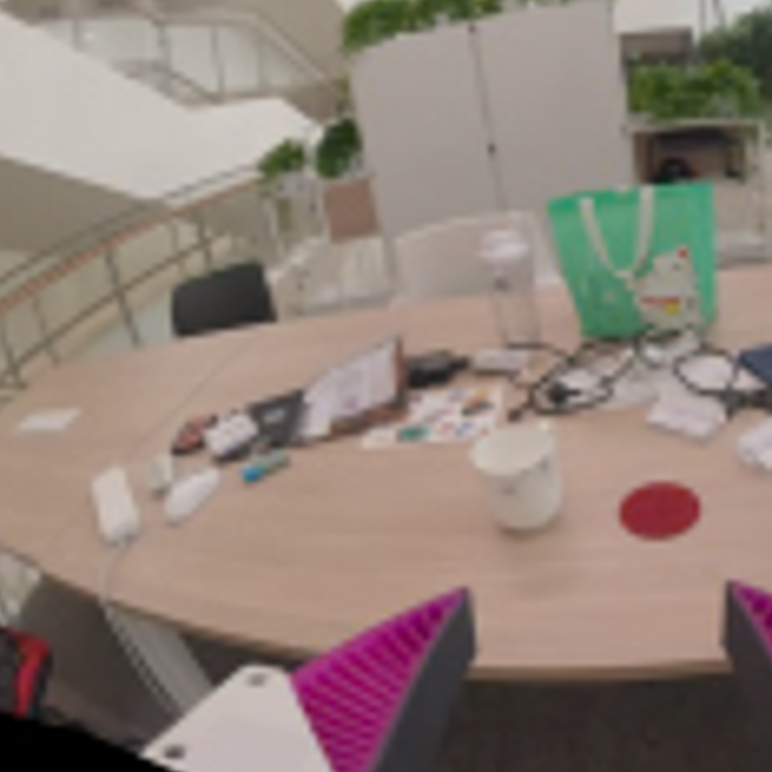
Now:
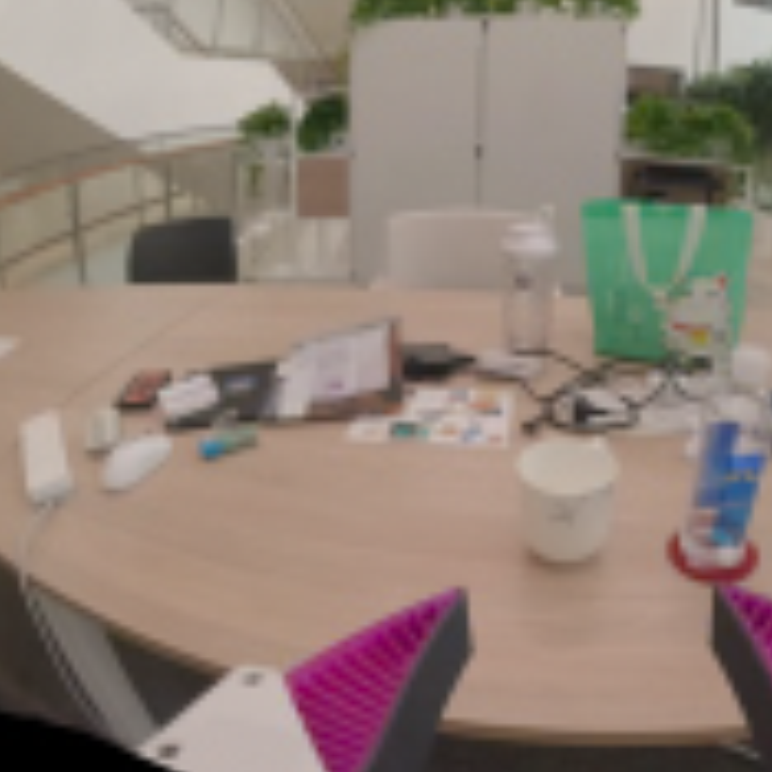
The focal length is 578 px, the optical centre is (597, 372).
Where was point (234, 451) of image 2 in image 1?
[271, 473]
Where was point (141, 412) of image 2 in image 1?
[192, 453]
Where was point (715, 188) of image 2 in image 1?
[731, 144]
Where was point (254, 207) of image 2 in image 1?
[288, 240]
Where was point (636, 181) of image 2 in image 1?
[650, 151]
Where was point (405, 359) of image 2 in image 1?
[410, 370]
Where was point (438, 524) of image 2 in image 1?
[428, 509]
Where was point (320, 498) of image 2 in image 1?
[337, 500]
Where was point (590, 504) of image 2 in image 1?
[530, 479]
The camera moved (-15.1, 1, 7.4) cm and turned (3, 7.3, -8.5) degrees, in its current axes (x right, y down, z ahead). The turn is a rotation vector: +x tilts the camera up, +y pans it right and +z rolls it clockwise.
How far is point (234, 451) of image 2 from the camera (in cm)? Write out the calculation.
In image 1: (271, 473)
Lens distortion: too large to triangulate
Depth by eye ~ 60.9 cm
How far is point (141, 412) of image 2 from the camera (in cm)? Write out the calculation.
In image 1: (192, 453)
Lens distortion: too large to triangulate
Depth by eye ~ 65.8 cm
